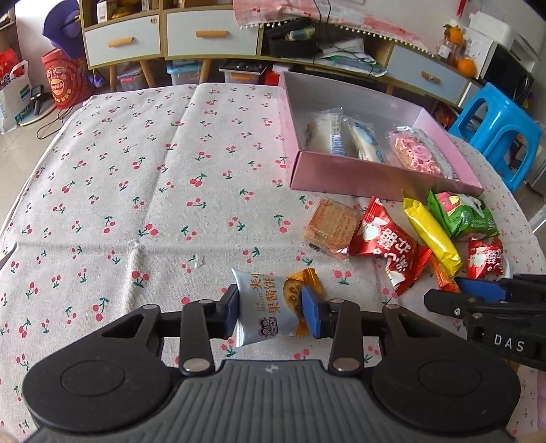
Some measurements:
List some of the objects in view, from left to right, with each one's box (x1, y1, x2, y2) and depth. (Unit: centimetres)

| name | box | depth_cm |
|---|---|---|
| clear plastic snack packet | [232, 268, 324, 347] | 13.6 |
| pink box | [279, 72, 484, 201] | 33.7 |
| clear plastic snack packet | [303, 198, 360, 259] | 19.0 |
| clear plastic snack packet | [306, 108, 346, 156] | 24.8 |
| clear plastic snack packet | [343, 117, 386, 164] | 26.9 |
| red candy wrapper | [349, 197, 431, 295] | 19.0 |
| clear plastic snack packet | [388, 126, 457, 180] | 26.8 |
| yellow snack packet | [403, 195, 463, 278] | 19.0 |
| green snack packet | [427, 191, 499, 241] | 20.1 |

